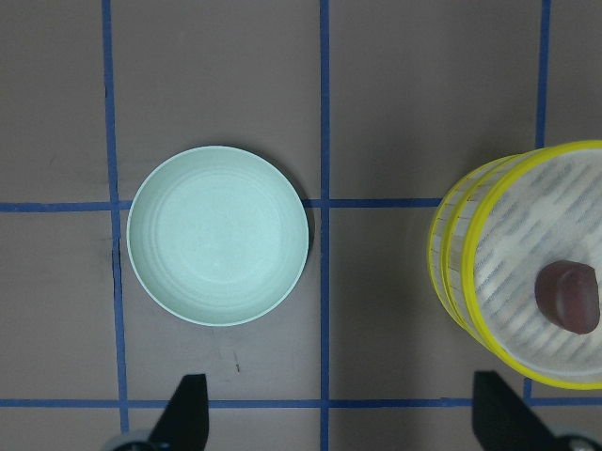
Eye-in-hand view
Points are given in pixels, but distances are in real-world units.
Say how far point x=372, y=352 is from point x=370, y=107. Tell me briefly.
Straight-line distance, point x=372, y=352 to point x=370, y=107: 28.7 centimetres.

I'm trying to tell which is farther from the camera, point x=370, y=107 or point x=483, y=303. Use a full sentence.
Seen from the camera, of point x=370, y=107 and point x=483, y=303 the further one is point x=370, y=107.

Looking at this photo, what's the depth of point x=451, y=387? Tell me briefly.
The camera depth at point x=451, y=387 is 52.1 centimetres.

